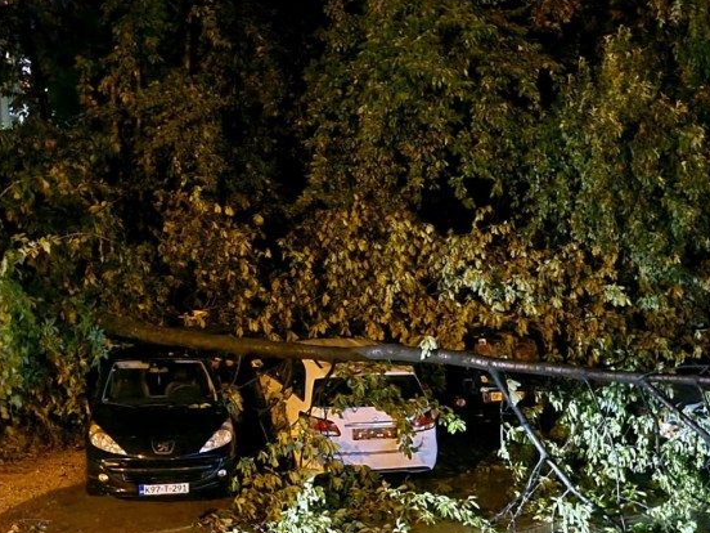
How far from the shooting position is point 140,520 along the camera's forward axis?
29.7 feet

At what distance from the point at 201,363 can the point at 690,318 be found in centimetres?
517

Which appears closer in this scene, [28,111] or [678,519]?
[678,519]

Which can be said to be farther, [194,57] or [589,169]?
[194,57]

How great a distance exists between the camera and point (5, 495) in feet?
32.2

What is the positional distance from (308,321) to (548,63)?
3931mm

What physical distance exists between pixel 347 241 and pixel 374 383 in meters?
1.70

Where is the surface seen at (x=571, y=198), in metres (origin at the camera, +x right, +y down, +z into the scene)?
(2.22, -0.69, 9.90)

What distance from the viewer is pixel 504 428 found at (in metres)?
8.44

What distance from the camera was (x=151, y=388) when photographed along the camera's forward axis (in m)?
10.4

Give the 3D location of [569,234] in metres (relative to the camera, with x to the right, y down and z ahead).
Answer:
(2.24, -0.33, 10.10)

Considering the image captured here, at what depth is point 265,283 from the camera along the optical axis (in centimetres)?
1006

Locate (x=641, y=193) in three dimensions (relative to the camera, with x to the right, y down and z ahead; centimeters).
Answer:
(282, -72, 954)

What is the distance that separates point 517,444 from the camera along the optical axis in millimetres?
11787

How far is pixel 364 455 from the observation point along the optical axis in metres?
9.92

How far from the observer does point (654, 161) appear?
9.42 metres

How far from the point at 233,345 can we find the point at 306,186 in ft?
10.3

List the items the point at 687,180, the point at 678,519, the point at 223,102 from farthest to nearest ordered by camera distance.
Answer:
the point at 223,102 → the point at 687,180 → the point at 678,519

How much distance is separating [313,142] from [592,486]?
4.98m

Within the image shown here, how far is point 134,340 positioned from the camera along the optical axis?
10340 mm

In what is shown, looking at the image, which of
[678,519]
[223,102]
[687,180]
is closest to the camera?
[678,519]

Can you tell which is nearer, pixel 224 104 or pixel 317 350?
pixel 317 350

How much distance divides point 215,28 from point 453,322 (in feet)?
16.1
